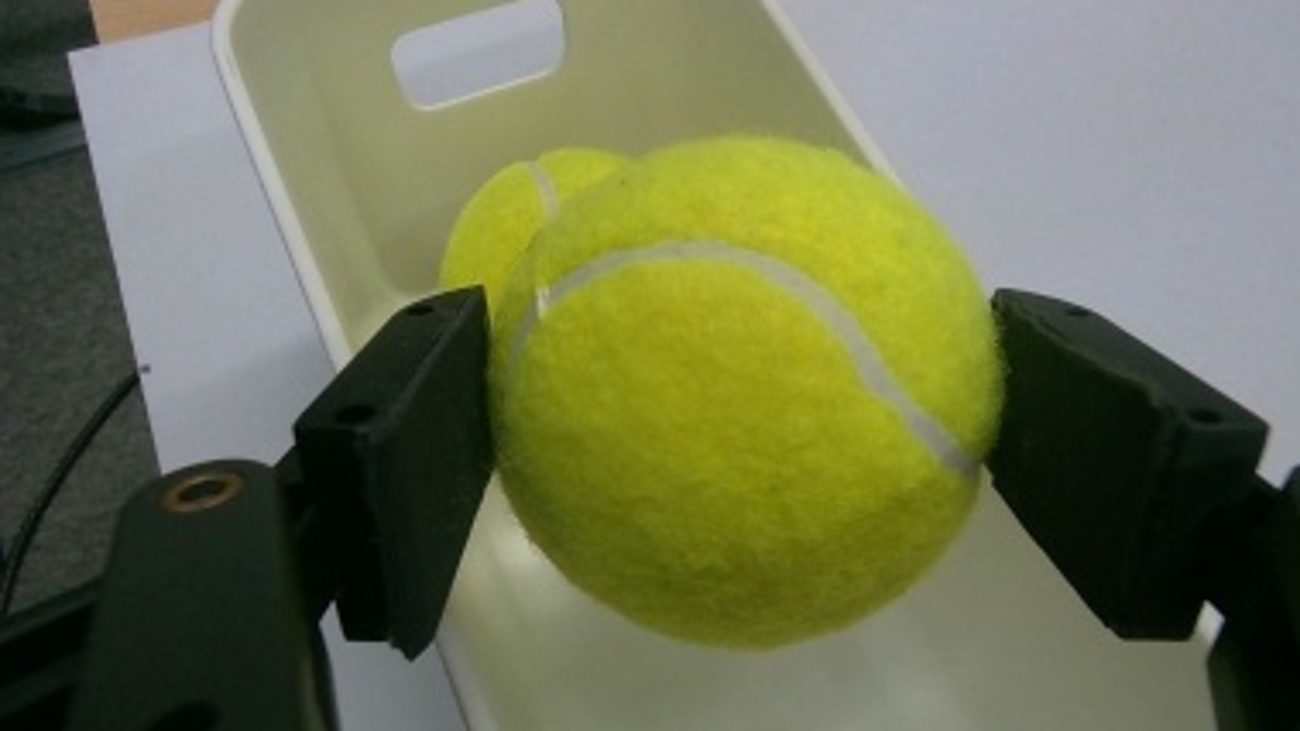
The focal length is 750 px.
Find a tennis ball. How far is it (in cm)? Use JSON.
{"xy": [746, 368], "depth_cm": 8.6}
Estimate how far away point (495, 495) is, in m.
0.197
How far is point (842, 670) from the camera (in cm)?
18.6
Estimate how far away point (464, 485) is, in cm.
9.4
